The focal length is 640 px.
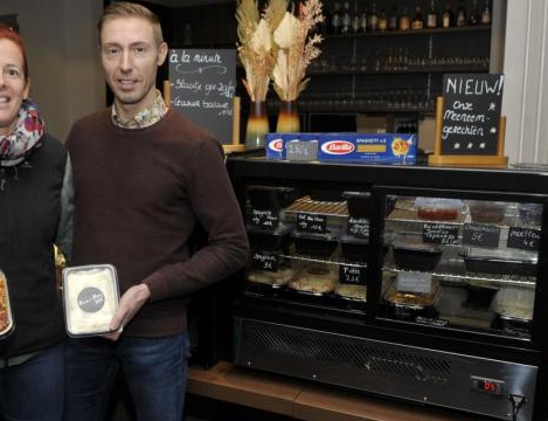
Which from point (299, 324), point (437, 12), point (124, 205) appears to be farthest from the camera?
point (437, 12)

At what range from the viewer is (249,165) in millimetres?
2012

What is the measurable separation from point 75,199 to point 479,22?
19.0ft

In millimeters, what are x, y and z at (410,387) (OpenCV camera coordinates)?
(408, 530, 1910)

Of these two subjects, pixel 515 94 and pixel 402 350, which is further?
pixel 515 94

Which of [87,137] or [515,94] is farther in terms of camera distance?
[515,94]

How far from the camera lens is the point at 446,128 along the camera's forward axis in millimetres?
1928

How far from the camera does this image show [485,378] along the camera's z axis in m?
1.80

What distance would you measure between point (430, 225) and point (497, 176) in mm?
266

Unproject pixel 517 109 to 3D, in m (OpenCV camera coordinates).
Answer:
(0.97, -0.40, 2.64)

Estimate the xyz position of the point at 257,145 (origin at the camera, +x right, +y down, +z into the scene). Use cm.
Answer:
(-6, -24, 236)

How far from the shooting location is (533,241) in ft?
5.82

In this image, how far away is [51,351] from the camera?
168 cm

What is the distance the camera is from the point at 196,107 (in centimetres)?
234

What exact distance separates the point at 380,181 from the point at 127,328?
0.82m

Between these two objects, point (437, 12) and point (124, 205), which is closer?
point (124, 205)

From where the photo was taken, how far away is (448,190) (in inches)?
70.1

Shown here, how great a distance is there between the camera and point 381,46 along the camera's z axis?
7279 millimetres

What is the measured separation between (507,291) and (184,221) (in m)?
0.97

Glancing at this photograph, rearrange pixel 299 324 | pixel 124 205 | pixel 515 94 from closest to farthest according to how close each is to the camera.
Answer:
pixel 124 205 → pixel 299 324 → pixel 515 94

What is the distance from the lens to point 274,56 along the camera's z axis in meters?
2.31

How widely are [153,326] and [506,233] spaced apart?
1.05 m

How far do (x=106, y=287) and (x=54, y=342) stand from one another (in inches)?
9.1
